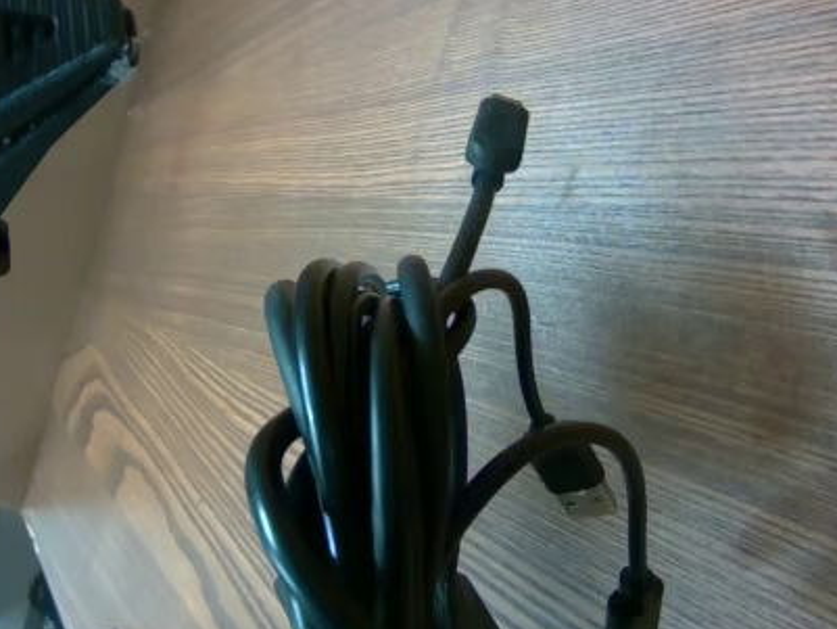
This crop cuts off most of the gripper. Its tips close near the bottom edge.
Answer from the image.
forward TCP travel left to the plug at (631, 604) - 1.6 in
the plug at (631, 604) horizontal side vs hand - Right
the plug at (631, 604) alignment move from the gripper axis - Right: 2.0 in, down: 1.6 in
